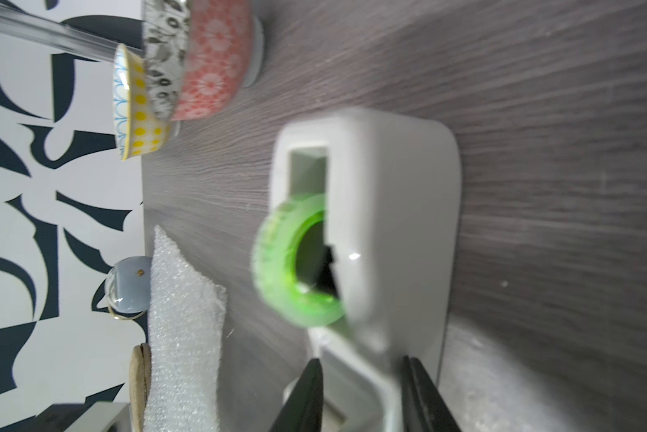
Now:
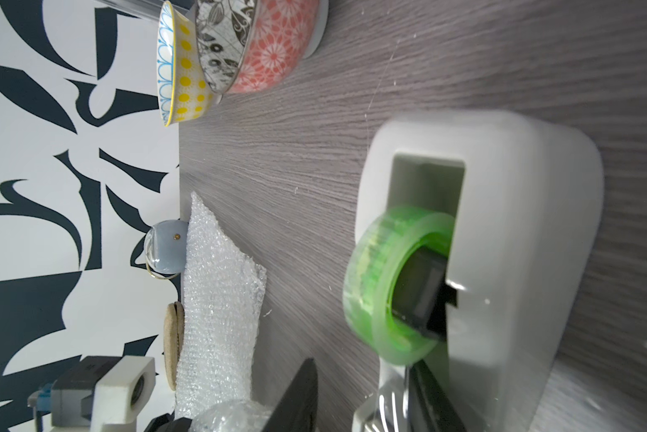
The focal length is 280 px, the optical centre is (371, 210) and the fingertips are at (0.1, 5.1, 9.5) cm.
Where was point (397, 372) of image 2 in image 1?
[321, 341]
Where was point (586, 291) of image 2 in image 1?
[462, 250]
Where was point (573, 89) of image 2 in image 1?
[435, 92]
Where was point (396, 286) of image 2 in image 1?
[297, 259]
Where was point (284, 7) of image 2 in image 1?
[215, 42]
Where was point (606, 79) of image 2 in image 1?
[454, 82]
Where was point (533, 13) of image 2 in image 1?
[404, 37]
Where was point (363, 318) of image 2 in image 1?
[268, 289]
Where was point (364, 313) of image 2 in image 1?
[268, 285]
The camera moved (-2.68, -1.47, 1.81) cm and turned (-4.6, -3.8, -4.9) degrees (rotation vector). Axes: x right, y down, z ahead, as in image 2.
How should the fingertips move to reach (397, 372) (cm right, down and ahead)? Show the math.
Match in image 1: (321, 341)
Lens distortion: small
Corrected for the turn = (321, 341) rotated by (4.6, 3.8, 4.9) degrees = (332, 310)
Disparity in x = 332 − 397 = -65 px
Pixels from centre = 332 − 371 = -39 px
Depth = (focal length × move right − pixels from centre × move ahead) / disparity = (280 × (-2.68) − (-39) × 1.81) / (-65) = (-750.4 − (-70.59)) / (-65) = -679.81 / (-65) = 10.5 cm
Right of the camera ≈ 1.0 cm
Down from the camera ≈ 5.7 cm
Offset = (right, down, depth) − fingertips = (1.0, 5.7, 10.5) − (0.1, 5.1, 9.5) = (0.9, 0.6, 1.0) cm
Between the fingers? maybe
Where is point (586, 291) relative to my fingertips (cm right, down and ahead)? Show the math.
Match in image 1: (462, 250)
Lens distortion: small
Corrected for the turn = (462, 250) rotated by (4.6, 3.8, 4.9) degrees = (479, 236)
Disparity in x = 479 − 586 = -107 px
Pixels from centre = 479 − 371 = 108 px
Depth = (focal length × move right − pixels from centre × move ahead) / disparity = (280 × (-2.68) − 108 × 1.81) / (-107) = (-750.4 − 195.48) / (-107) = -945.88 / (-107) = 8.8 cm
Right of the camera ≈ 6.8 cm
Down from the camera ≈ 2.4 cm
Offset = (right, down, depth) − fingertips = (6.8, 2.4, 8.8) − (0.1, 5.1, 9.5) = (6.7, -2.7, -0.7) cm
Between the fingers? no
